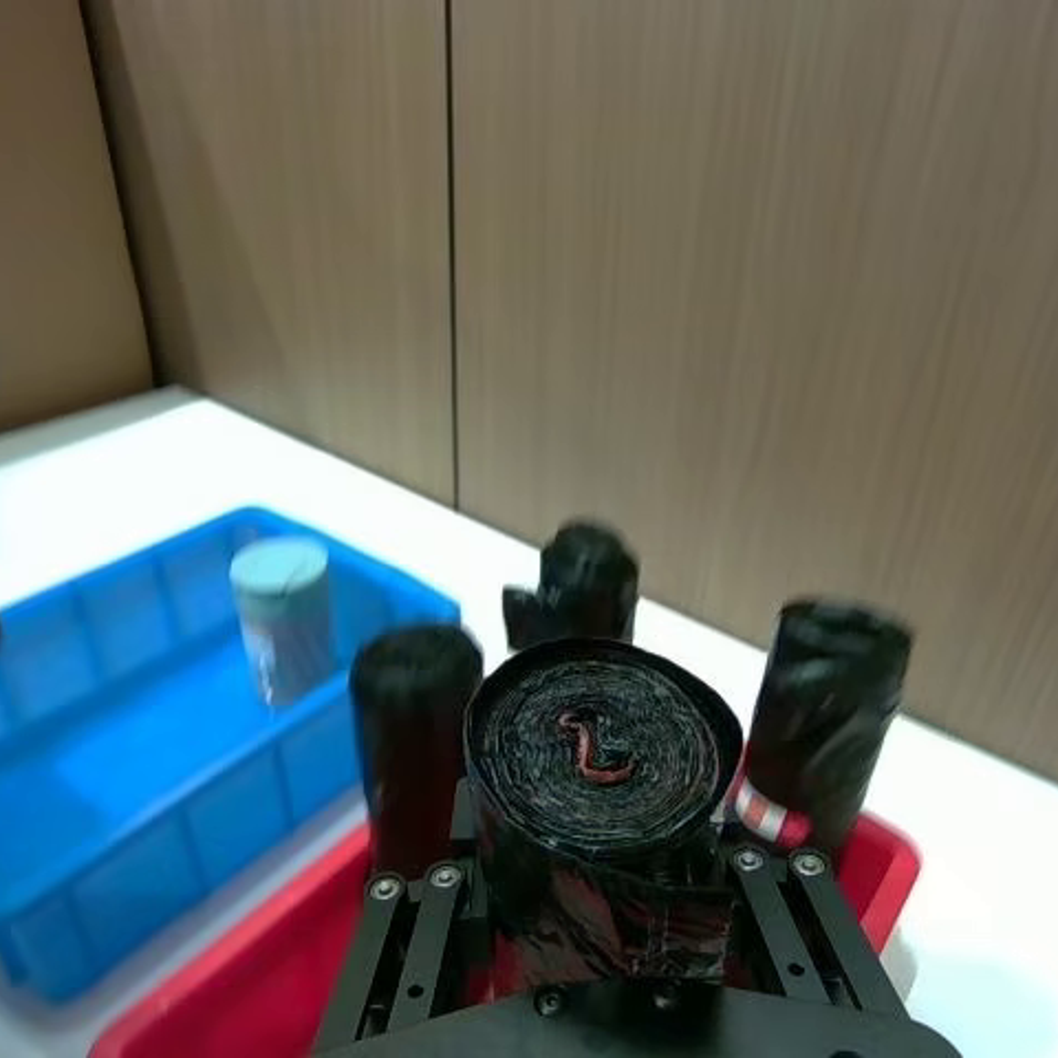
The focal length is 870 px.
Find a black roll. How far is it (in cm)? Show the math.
Location: (602, 750)
Opposite edges: (478, 816), (718, 805)
Size in pixels = √((718 - 478)² + (816 - 805)²) = 240 px
True size ≈ 3.6 cm
Distance from the camera = focal length · true size / size in pixels = 870 · 3.6 / 240 = 13.1 cm
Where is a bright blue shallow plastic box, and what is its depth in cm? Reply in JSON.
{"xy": [78, 776], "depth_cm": 42.6}
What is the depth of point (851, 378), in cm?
44.7
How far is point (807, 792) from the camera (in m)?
0.300
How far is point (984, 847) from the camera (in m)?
0.424
